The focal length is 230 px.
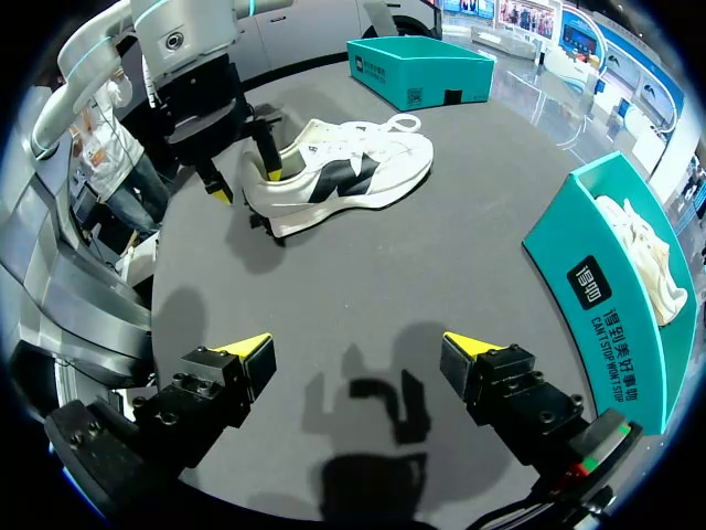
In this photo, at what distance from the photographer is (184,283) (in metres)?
0.314

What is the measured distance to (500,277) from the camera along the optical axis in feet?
0.864

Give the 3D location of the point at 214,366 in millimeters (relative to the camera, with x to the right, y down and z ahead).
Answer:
(-49, 38, 63)

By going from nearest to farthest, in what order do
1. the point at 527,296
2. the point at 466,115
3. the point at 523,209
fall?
the point at 527,296
the point at 523,209
the point at 466,115

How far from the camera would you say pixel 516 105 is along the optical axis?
0.491 metres

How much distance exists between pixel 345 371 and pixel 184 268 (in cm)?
32.2

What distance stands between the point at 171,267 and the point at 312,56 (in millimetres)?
2533

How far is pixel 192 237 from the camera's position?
0.361m

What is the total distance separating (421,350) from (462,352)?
162mm

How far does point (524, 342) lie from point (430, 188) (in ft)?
0.867

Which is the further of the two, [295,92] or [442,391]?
[295,92]

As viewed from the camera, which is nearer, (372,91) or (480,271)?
(480,271)

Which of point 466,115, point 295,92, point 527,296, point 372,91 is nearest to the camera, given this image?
point 527,296

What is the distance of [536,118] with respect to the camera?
45.3 centimetres

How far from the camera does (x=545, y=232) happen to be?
0.747ft

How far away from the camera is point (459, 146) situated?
0.395 meters

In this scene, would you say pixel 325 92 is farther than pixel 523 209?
Yes

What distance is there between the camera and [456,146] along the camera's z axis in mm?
397

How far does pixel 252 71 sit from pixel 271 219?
2.471 metres

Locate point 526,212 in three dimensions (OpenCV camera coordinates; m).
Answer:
(0.275, -0.068, 0.305)

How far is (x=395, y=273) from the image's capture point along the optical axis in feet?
0.938

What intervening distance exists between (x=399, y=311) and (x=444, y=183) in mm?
220

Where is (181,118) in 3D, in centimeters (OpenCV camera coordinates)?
(-16.5, -12.7, 14.5)
